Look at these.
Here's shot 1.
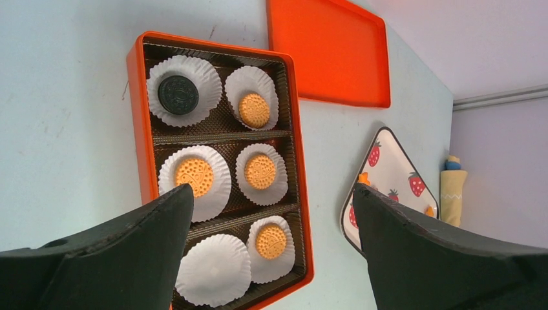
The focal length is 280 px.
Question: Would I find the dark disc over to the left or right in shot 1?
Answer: left

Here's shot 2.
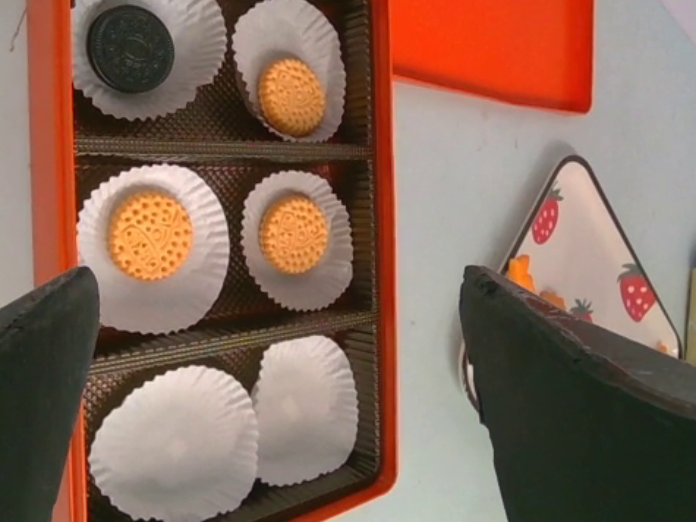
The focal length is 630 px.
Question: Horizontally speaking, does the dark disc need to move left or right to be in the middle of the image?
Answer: right

